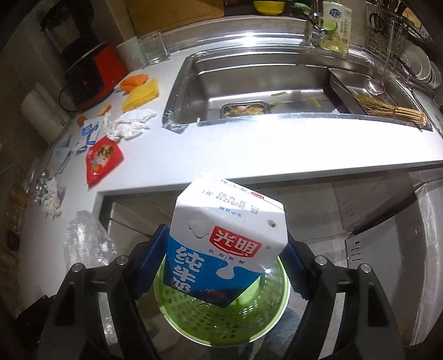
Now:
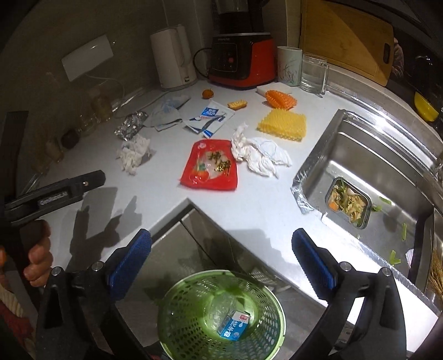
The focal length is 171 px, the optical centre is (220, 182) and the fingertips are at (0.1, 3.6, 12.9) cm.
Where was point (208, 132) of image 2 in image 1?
[91, 142]
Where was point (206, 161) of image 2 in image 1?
[97, 159]
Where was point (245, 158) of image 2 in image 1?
[120, 135]
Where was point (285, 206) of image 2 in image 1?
[164, 139]
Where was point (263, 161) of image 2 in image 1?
[133, 126]
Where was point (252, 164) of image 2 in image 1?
[126, 134]
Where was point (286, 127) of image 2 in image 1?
[142, 94]
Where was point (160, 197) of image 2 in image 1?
[81, 208]
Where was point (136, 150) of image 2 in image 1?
[51, 193]
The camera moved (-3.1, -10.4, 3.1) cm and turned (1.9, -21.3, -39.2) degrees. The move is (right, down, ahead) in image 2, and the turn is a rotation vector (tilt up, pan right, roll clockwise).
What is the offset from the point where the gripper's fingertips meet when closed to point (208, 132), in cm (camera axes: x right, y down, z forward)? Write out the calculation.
Same point in image 1: (91, 142)
Lens distortion: too large to triangulate
Depth by eye ≈ 34.4 cm
Right of the camera ≈ -2.5 cm
Down from the camera ≈ -10.3 cm
Offset = (right, down, depth) - fingertips = (-2.5, -10.3, 34.4) - (0.1, 3.6, 12.9) = (-2.6, -13.9, 21.5) cm
If I closed now, would that point be between the fingertips? no
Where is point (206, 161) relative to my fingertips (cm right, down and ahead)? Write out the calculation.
Same point in image 1: (97, 159)
Lens distortion: too large to triangulate
Depth by eye ≈ 28.8 cm
Right of the camera = (x - centre x) × depth / focal length = (206 - 220) × 28.8 / 171 = -2.4 cm
Down from the camera = (y - centre y) × depth / focal length = (161 - 182) × 28.8 / 171 = -3.5 cm
Offset = (right, down, depth) - fingertips = (-2.4, -3.5, 28.8) - (0.1, 3.6, 12.9) = (-2.5, -7.1, 15.9) cm
If I closed now, would that point be between the fingertips? no
